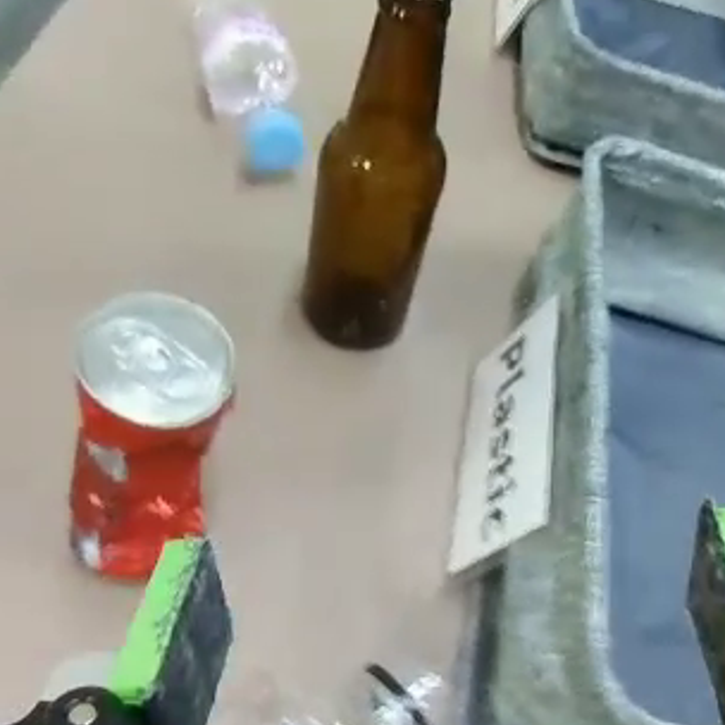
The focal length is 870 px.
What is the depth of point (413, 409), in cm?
40.8
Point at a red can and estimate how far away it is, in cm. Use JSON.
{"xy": [151, 351], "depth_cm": 27.4}
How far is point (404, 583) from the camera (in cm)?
35.5
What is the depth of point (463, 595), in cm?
35.3
